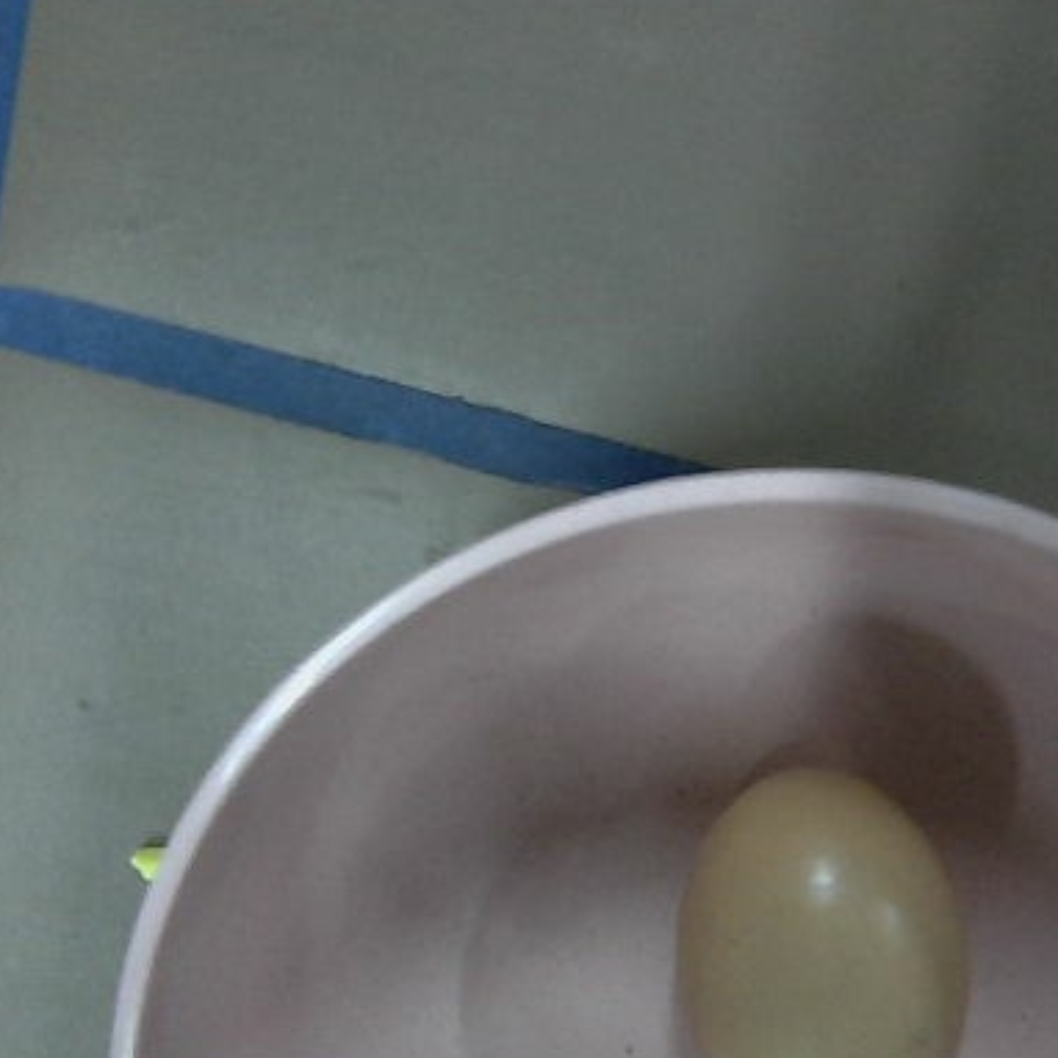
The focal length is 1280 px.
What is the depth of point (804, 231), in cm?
19.5
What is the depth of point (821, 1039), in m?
0.181
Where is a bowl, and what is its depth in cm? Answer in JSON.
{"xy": [416, 893], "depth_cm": 19.8}
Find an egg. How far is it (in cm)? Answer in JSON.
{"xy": [823, 954], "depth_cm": 18.0}
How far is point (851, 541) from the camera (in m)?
0.158
